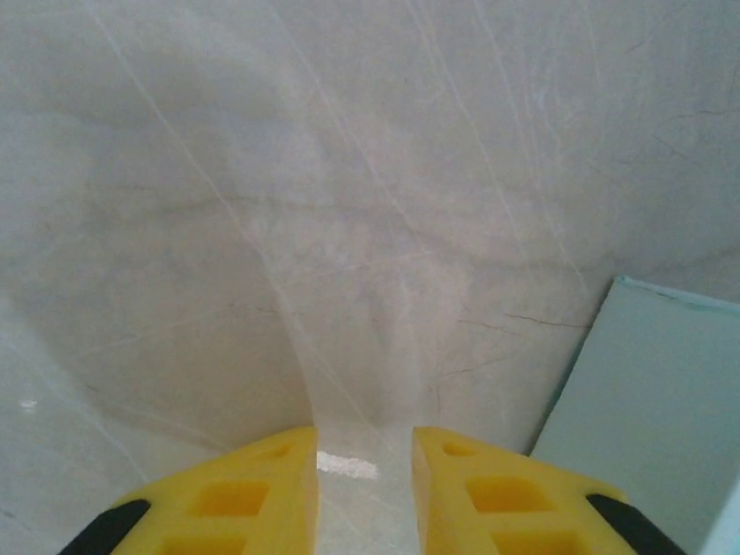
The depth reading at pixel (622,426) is 4 in.
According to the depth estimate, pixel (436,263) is 4 in from the camera.
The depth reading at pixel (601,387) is 4 in.
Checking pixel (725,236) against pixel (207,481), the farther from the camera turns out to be pixel (725,236).
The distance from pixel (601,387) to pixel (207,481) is 3 in.
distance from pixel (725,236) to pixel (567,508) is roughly 4 in
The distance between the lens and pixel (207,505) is 3 in.
